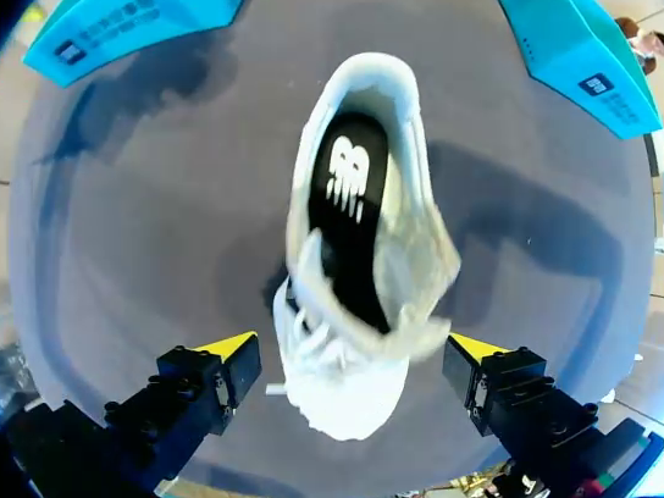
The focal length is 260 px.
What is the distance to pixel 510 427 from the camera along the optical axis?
0.046m

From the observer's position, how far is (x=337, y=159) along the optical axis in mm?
174

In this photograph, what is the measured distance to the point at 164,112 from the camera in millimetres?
203

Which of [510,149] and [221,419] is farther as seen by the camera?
[510,149]

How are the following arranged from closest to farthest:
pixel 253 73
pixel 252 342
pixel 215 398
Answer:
pixel 215 398, pixel 252 342, pixel 253 73

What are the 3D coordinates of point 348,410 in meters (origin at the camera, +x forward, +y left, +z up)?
(0.162, -0.010, -0.119)

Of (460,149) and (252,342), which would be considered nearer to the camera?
(252,342)

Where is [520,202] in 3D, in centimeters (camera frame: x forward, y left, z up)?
(23.1, -21.3, 5.3)

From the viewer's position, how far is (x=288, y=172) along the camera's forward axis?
0.216 meters

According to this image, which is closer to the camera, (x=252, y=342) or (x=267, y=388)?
(x=252, y=342)

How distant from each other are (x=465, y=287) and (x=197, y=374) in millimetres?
243

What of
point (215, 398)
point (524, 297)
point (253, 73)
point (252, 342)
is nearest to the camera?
point (215, 398)

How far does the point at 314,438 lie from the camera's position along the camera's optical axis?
23.3 centimetres

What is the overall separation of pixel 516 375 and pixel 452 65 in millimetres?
309

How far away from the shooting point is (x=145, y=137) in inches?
8.01

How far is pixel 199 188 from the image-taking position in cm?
21.2

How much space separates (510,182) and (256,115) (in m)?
0.275

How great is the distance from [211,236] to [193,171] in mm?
65

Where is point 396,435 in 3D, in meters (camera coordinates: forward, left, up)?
(0.239, -0.071, -0.221)

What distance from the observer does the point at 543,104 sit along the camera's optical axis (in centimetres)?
22.7

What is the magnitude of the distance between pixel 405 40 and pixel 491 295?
304 millimetres

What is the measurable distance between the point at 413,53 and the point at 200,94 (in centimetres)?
23.3

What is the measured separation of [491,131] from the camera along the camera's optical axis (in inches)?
8.82
